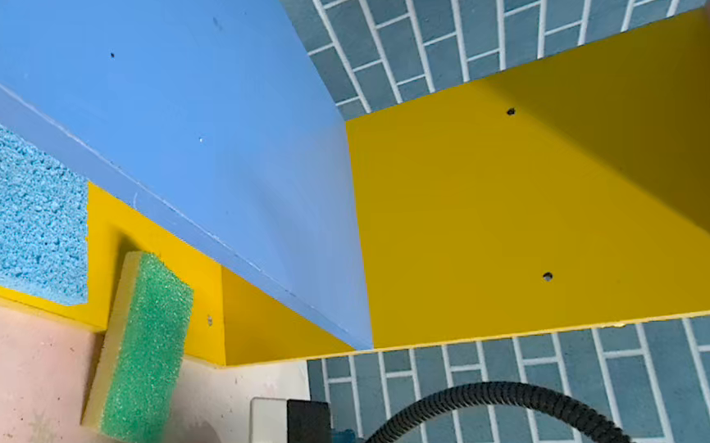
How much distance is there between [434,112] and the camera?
0.531 m

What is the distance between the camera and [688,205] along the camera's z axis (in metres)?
0.468

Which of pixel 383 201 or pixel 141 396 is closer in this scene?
pixel 141 396

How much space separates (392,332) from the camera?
1.581ft

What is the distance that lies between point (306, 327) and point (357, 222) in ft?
0.323

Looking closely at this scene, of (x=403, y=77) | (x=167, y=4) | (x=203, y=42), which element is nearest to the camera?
(x=167, y=4)

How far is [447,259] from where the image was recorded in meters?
0.490

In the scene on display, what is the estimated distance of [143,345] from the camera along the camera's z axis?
0.340 m

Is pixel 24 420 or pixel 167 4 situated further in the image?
pixel 24 420

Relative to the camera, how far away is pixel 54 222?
279 mm

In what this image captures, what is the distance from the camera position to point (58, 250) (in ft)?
0.911

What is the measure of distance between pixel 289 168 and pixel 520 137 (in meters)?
0.231

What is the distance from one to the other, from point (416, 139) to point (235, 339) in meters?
0.229

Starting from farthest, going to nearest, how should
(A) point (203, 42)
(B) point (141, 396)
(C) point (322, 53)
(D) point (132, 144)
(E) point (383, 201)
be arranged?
(C) point (322, 53) > (E) point (383, 201) > (B) point (141, 396) > (A) point (203, 42) > (D) point (132, 144)

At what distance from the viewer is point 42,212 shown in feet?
0.889

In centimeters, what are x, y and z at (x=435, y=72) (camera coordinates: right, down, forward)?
(8.7, -17.4, 80.0)

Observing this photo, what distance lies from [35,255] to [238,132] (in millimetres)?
124

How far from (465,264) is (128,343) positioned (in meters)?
0.276

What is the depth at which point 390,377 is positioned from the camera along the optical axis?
825 millimetres

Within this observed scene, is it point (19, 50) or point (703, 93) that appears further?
point (703, 93)

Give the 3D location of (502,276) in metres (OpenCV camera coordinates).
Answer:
(0.102, 0.042, 0.478)

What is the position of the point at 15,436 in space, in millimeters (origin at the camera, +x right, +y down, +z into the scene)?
(-179, 109, 252)

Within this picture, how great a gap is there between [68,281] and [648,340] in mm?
695
